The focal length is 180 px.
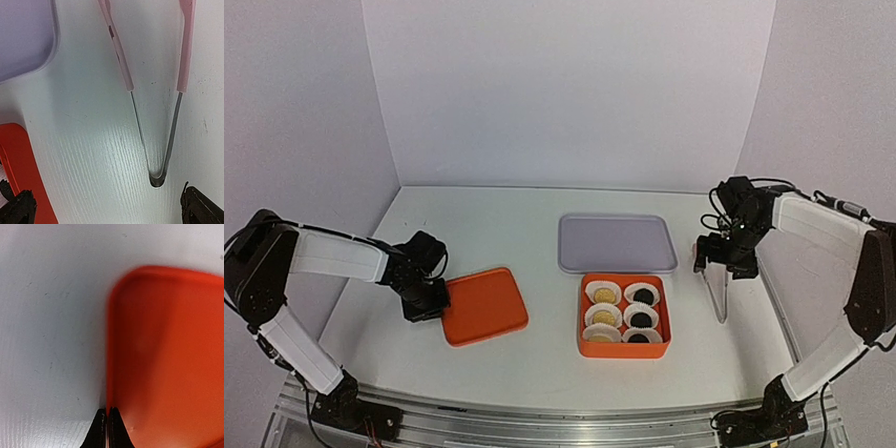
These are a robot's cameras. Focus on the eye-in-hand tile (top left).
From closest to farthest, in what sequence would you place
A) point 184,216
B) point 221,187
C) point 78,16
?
point 184,216 → point 78,16 → point 221,187

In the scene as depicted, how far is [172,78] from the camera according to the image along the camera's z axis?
0.18 m

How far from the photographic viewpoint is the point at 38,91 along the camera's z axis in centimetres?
19.1

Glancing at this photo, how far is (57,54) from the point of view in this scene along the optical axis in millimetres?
182

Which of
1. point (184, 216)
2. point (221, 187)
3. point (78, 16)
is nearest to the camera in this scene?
point (184, 216)

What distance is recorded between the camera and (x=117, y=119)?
0.634 feet

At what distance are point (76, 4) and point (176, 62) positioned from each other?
0.13 m

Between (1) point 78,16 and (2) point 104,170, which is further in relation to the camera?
(2) point 104,170

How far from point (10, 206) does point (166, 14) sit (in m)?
0.21

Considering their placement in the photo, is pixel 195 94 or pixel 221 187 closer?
pixel 195 94

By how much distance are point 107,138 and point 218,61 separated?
15.7 centimetres

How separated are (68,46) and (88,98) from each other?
0.199 feet

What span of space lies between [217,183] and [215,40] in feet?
0.61

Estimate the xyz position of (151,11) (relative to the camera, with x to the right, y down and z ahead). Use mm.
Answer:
(43, -110, 169)

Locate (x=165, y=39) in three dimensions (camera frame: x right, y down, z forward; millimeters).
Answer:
(58, -78, 175)

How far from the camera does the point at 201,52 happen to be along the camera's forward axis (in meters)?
0.17

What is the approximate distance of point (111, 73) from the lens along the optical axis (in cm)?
18.4

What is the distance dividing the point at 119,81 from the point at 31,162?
0.14m

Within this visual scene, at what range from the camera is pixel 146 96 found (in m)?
0.19

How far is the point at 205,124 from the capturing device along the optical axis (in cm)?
19.0

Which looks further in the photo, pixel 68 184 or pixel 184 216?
pixel 68 184

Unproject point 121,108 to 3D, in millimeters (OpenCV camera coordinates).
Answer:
(11, -4, 191)

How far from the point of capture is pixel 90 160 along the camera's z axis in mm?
204
